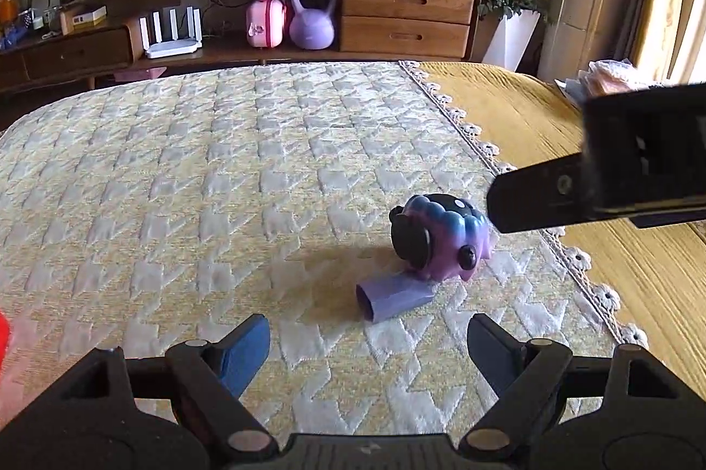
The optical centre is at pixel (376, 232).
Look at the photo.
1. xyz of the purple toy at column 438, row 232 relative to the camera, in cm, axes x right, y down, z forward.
(3.4, 0.4, 20.0)
